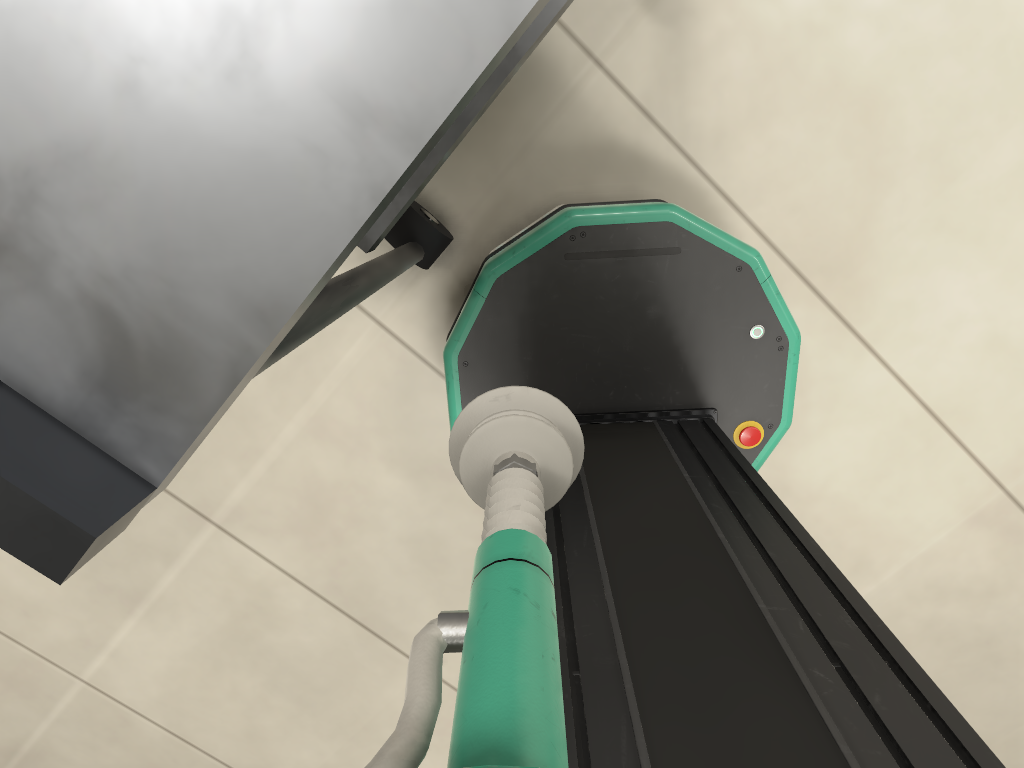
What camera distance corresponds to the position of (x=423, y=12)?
7.88 inches

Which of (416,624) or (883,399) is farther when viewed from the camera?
(416,624)

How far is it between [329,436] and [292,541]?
0.28 meters

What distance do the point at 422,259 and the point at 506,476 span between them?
86.0cm

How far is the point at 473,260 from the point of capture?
106.4 cm

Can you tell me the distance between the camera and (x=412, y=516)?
1242 millimetres

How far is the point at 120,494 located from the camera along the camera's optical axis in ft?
0.81

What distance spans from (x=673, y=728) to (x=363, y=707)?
127.7 cm

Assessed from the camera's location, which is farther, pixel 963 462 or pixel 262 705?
pixel 262 705

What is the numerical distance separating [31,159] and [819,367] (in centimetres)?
120.0

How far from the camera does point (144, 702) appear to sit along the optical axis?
1.42m

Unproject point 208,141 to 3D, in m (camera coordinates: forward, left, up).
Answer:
(0.214, 0.114, 0.091)

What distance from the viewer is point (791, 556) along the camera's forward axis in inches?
21.52

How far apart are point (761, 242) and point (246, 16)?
1.02 m

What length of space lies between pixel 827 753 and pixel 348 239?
413mm

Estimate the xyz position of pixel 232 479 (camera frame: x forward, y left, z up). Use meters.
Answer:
(1.218, 0.596, -0.204)

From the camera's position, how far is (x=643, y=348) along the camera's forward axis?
85.7 centimetres

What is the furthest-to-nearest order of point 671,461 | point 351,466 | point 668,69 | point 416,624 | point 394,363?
point 416,624 → point 351,466 → point 394,363 → point 668,69 → point 671,461

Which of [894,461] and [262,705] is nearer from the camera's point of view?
[894,461]

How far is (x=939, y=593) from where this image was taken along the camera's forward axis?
1288 mm

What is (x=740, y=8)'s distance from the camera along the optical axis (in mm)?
929

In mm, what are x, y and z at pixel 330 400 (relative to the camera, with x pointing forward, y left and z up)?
(1157, 368, -33)

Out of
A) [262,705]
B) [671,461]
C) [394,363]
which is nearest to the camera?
[671,461]
